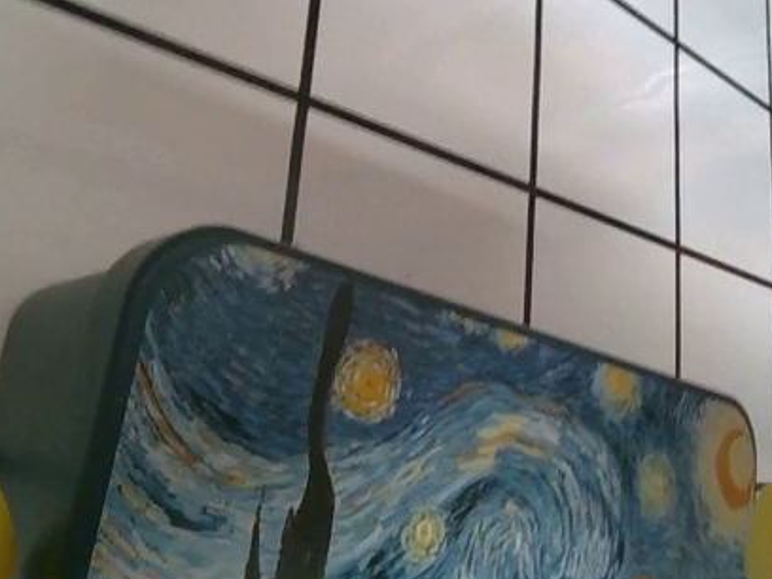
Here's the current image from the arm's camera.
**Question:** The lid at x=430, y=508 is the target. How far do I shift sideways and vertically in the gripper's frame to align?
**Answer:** right by 0.9 centimetres; down by 2.1 centimetres

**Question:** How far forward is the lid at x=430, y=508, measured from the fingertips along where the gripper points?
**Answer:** 2.2 centimetres

